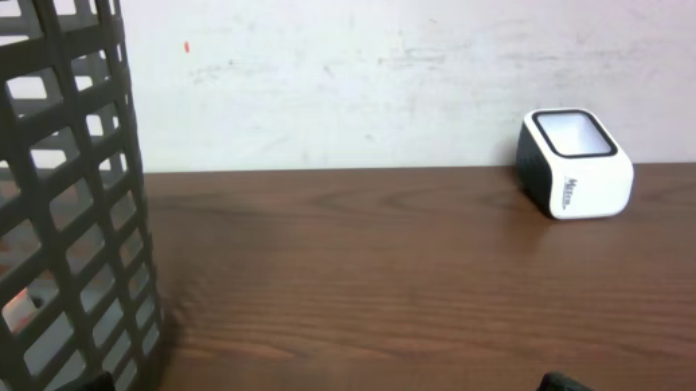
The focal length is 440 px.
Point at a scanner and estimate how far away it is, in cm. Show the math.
Location: (577, 164)
Edge pixels: (515, 164), (632, 164)
Span in pixels = 632 - 515 = 117 px
True span ≈ 12.4 cm
Depth = focal length * true span / span in pixels = 440 * 12.4 / 117 = 46.6 cm
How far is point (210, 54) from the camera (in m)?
0.543
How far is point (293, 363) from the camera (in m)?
0.317
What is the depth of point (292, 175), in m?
0.601
